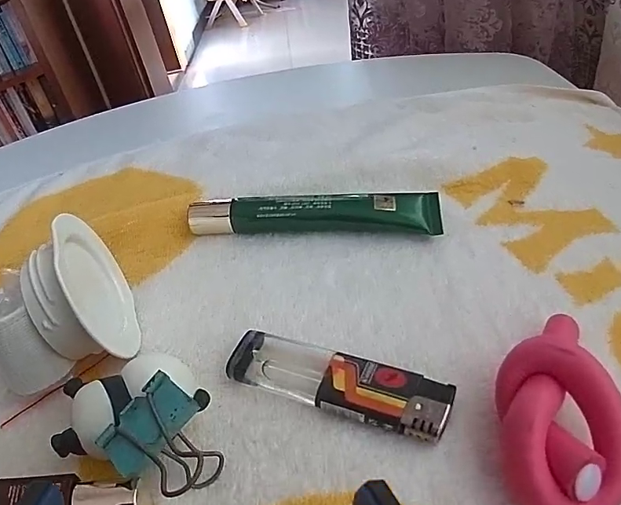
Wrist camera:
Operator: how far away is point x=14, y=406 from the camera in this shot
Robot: 0.174 metres
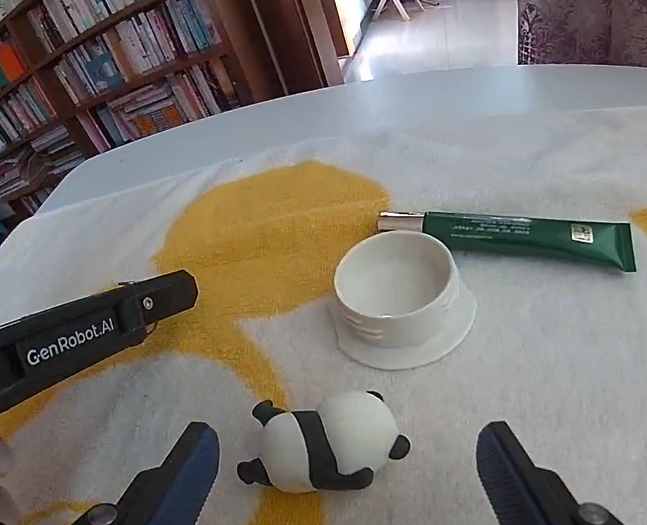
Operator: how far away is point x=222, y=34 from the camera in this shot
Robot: 1.085 metres
